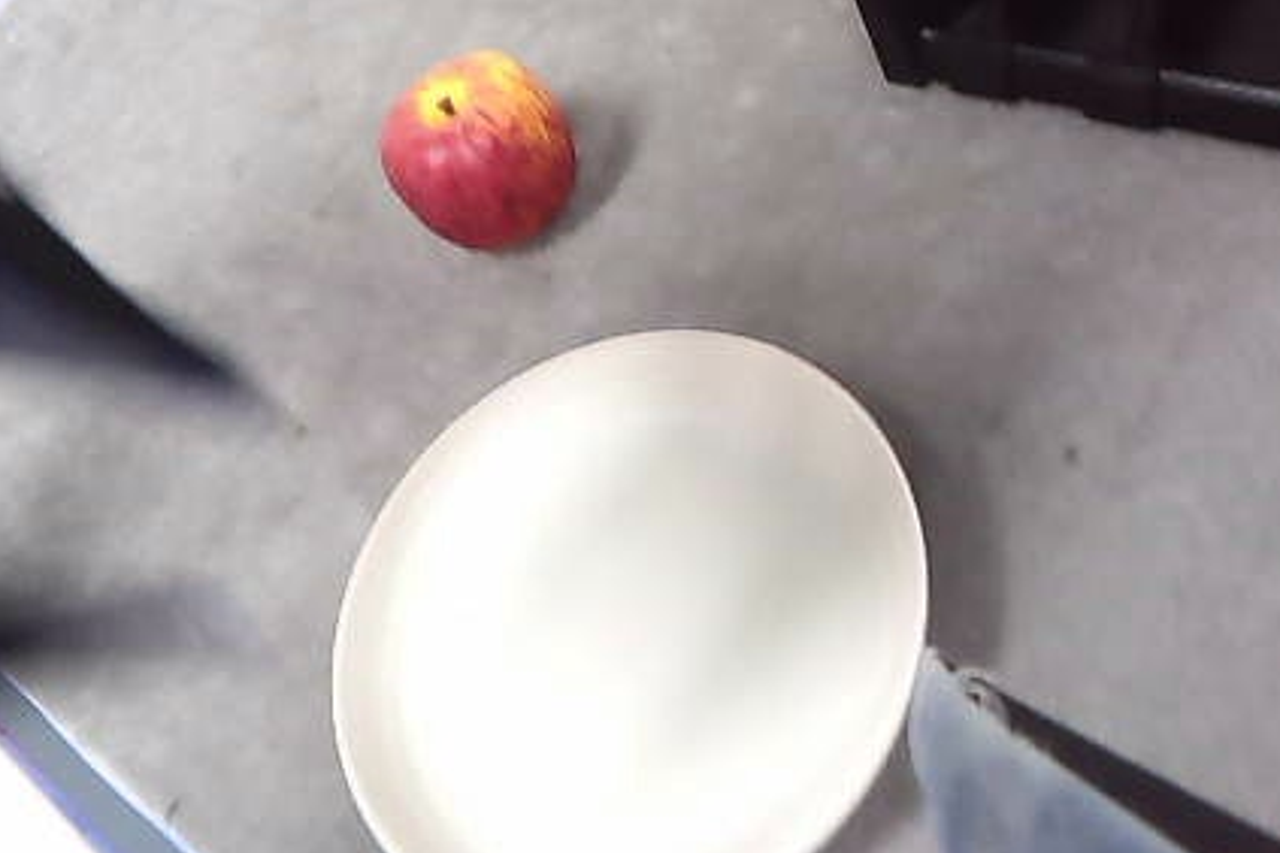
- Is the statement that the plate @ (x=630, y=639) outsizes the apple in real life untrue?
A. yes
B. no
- B. no
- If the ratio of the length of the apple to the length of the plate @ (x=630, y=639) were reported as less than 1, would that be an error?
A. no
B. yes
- A. no
